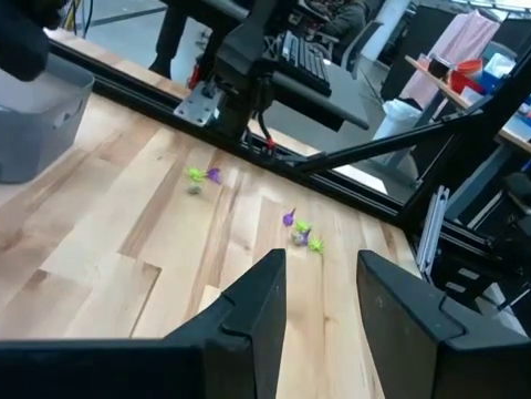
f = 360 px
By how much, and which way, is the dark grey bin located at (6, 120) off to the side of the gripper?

245 mm left

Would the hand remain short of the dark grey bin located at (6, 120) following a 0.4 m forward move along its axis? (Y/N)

N

